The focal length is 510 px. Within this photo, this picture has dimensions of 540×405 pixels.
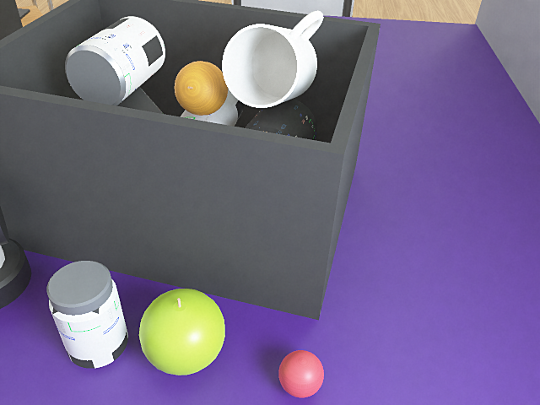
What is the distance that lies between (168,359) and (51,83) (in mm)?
391

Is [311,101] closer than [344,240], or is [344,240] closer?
[344,240]

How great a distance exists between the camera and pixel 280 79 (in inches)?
25.28

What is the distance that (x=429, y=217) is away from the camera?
695mm

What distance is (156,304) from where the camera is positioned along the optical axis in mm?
481

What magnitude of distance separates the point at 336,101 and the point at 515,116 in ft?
1.330

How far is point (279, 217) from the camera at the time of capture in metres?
0.478

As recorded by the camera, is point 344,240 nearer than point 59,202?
No

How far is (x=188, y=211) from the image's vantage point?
19.89 inches

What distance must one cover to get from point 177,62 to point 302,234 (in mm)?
379

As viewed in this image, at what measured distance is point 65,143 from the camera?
0.491 m

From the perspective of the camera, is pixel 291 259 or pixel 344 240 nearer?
pixel 291 259

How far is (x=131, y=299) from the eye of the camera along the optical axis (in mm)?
572

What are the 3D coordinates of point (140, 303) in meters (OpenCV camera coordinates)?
(-0.144, 0.112, 0.568)

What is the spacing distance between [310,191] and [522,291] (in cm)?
32.3

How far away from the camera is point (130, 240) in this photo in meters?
0.558

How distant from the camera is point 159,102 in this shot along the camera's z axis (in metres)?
0.787

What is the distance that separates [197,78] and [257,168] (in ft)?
0.647

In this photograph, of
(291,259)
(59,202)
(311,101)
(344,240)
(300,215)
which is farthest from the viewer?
(311,101)

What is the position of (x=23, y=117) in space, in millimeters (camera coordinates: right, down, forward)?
(-235, -81, 485)

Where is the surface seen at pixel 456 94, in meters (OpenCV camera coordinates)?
(0.354, -0.206, 0.969)

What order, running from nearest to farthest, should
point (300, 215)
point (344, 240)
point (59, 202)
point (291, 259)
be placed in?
point (300, 215), point (291, 259), point (59, 202), point (344, 240)

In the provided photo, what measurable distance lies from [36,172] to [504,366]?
0.522 m
